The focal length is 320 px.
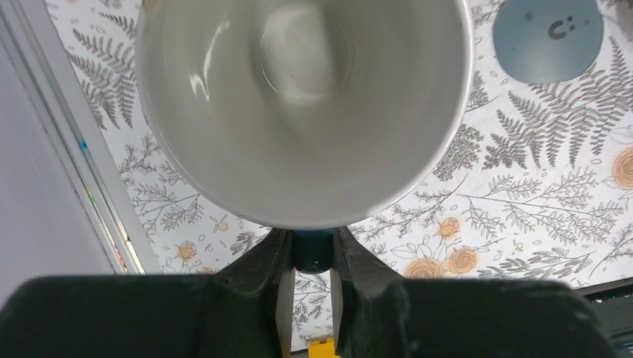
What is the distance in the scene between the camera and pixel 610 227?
12.04 inches

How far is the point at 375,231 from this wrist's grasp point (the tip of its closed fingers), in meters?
0.176

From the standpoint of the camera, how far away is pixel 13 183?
298 millimetres

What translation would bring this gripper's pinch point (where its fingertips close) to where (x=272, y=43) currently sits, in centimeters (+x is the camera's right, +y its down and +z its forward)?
(-2.1, -9.0, 1.4)

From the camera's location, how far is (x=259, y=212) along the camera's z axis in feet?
0.307

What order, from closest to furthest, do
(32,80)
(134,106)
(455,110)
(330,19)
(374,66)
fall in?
(455,110) → (374,66) → (330,19) → (134,106) → (32,80)

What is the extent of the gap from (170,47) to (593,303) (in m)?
0.433

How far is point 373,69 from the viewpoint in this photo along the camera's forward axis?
12.3 centimetres

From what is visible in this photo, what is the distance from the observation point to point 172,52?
87mm

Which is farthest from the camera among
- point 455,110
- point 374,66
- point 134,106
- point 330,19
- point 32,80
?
point 32,80

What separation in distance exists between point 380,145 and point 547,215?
0.287 metres

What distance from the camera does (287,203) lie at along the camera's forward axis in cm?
9.9

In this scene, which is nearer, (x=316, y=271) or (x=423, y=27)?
(x=423, y=27)

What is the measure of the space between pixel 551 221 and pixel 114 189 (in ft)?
1.420

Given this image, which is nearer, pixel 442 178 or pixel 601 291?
pixel 442 178

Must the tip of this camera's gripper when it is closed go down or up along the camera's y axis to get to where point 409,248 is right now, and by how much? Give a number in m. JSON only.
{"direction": "down", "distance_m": 0.047}

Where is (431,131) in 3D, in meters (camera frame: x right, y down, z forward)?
(0.031, -0.014, 0.088)

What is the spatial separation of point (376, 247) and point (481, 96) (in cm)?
16.8

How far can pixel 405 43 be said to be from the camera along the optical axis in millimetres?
100

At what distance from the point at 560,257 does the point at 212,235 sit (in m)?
0.347

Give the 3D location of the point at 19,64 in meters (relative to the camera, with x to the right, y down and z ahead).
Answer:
(-0.293, -0.116, 0.312)

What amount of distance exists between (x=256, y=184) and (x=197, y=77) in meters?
0.039

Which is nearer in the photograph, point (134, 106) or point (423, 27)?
point (423, 27)

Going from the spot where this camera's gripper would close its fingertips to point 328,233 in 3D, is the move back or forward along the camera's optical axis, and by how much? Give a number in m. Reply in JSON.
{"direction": "back", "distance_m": 0.029}

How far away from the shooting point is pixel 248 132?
11.7cm

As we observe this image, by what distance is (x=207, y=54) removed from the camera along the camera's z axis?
10.7cm

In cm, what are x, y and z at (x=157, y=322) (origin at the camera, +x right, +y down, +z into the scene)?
(-1.5, 1.3, 3.0)
